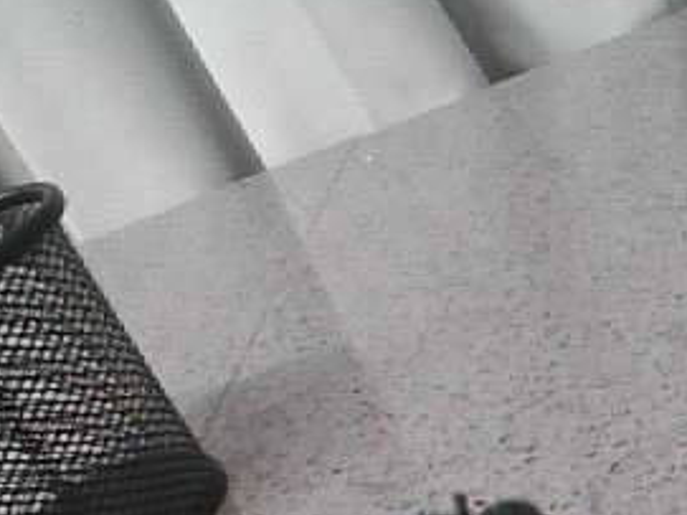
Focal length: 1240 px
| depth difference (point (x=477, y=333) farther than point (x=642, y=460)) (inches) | 3.8 |
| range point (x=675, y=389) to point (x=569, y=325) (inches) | 2.3 |
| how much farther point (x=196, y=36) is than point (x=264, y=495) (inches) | 11.7 |
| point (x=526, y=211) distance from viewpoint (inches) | 17.3 |
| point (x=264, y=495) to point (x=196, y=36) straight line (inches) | 13.7 |
